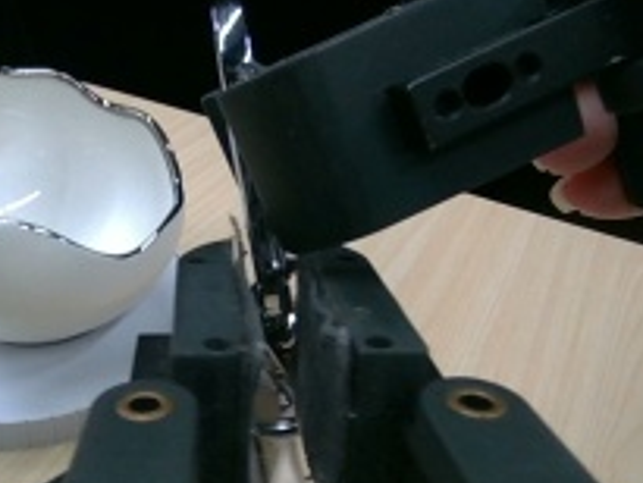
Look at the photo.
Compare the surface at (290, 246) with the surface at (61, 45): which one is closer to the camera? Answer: surface at (290, 246)
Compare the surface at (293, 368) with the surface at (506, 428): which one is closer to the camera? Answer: surface at (506, 428)
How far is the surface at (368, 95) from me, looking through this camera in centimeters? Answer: 8.4
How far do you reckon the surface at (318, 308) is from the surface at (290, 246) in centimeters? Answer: 1.0
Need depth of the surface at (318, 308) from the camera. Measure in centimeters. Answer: 8.4
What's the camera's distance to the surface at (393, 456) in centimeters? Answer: 7.9
